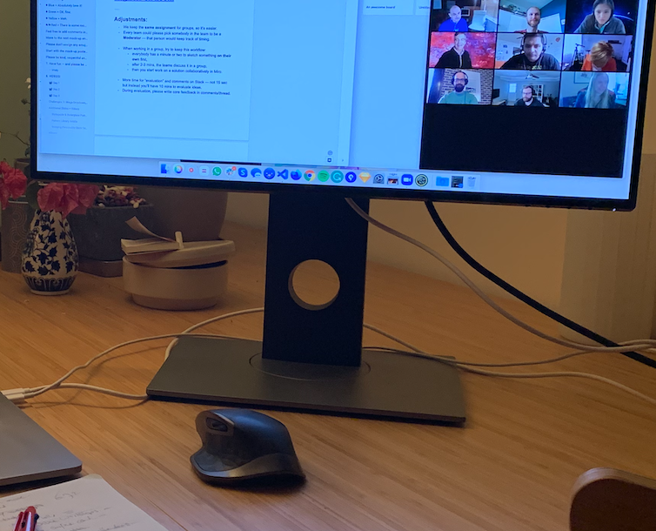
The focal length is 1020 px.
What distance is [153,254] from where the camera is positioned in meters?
1.36

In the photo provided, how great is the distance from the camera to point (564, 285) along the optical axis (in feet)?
4.28

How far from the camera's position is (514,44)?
39.7 inches

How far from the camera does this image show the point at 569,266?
129 centimetres

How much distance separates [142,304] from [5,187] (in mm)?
292

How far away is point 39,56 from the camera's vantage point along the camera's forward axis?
107cm

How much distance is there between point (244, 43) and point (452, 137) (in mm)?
233

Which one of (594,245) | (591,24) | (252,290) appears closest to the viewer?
(591,24)

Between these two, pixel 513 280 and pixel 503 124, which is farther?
pixel 513 280

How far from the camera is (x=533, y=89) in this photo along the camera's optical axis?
102 centimetres

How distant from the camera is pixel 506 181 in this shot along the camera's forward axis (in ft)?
3.40

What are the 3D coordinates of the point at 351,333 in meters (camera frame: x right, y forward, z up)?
(0.02, 1.14, -0.08)

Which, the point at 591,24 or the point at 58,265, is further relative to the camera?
the point at 58,265

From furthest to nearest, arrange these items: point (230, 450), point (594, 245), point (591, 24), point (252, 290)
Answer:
point (252, 290) > point (594, 245) > point (591, 24) > point (230, 450)

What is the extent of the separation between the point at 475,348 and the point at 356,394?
0.92ft

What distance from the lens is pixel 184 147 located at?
1069 mm

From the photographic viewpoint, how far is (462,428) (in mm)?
1012

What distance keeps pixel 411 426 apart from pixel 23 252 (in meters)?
0.71

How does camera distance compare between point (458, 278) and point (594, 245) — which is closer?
point (594, 245)

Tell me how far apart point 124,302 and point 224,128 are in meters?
0.45

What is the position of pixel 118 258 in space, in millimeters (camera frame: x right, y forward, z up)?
(-333, 1595, 10)

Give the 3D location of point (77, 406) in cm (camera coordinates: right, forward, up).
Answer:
(-25, 100, -14)

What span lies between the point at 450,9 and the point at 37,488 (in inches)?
23.4
